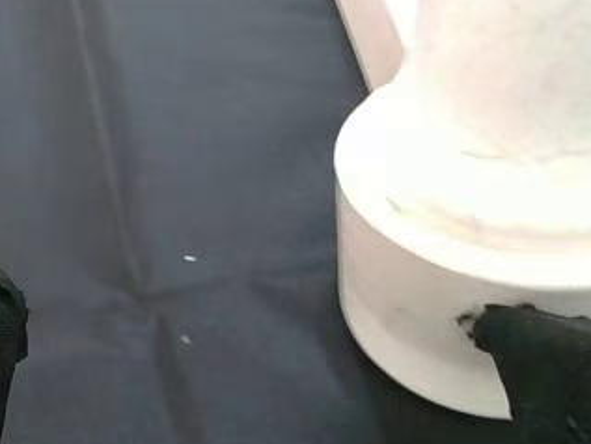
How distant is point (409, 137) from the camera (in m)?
0.123

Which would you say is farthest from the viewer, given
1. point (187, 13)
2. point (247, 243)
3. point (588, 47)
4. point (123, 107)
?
point (187, 13)

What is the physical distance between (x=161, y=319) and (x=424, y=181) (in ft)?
0.220

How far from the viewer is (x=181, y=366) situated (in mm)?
149

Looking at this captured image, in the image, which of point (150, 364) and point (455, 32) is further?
point (150, 364)

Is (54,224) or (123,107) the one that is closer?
(54,224)

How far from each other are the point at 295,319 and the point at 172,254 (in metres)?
0.034

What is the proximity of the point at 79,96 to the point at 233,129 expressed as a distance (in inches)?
1.96

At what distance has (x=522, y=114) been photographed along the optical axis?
109mm

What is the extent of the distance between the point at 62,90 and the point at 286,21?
0.075 m

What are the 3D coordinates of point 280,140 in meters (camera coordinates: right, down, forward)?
(-0.004, -0.021, 0.200)

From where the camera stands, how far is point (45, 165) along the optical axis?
19.5cm

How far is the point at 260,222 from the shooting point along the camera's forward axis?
17.8 centimetres

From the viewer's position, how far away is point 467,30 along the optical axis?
0.106 m

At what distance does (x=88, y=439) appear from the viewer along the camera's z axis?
0.137m

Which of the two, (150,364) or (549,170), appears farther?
(150,364)

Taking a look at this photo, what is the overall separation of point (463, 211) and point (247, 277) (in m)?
0.063

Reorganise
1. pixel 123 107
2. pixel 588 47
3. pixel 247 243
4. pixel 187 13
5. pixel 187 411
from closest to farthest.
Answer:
pixel 588 47, pixel 187 411, pixel 247 243, pixel 123 107, pixel 187 13

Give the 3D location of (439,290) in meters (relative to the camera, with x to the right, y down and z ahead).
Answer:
(0.021, 0.010, 0.118)

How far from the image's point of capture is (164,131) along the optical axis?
0.204 meters

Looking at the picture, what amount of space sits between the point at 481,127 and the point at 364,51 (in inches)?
4.56

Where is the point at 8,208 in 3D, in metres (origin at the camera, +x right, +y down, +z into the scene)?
(-0.072, -0.003, 0.184)

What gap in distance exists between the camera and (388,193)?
0.403 feet
